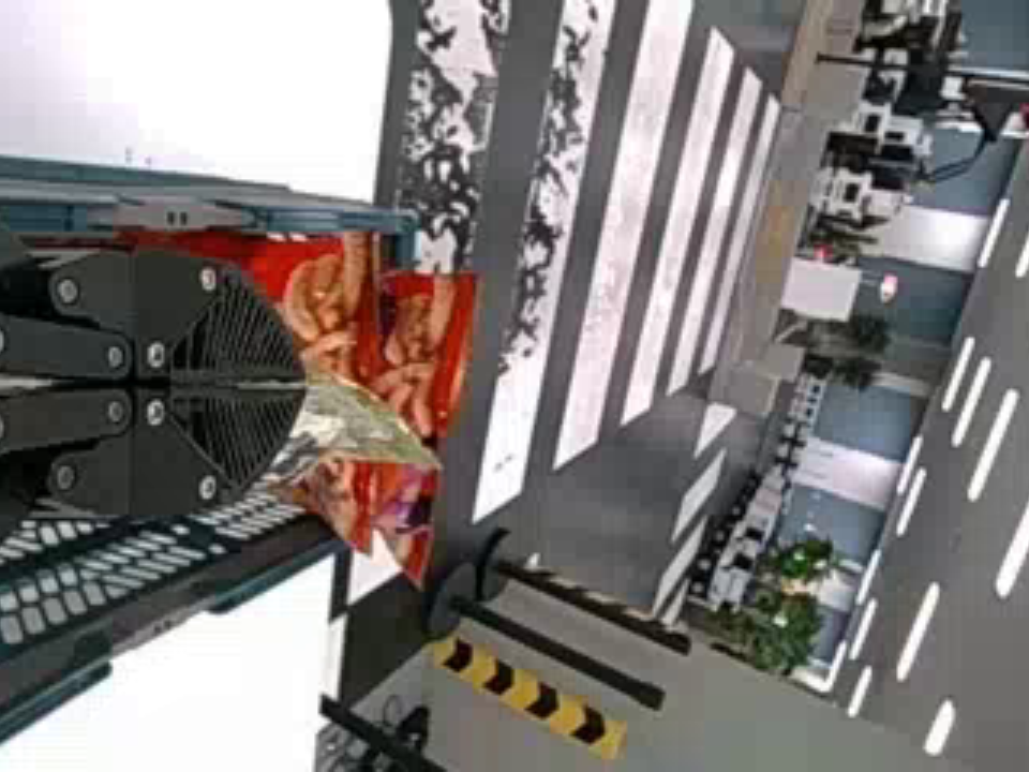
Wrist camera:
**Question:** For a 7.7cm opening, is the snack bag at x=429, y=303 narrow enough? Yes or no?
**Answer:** Yes

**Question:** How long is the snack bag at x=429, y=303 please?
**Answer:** About 8cm

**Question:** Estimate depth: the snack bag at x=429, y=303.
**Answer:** About 35cm

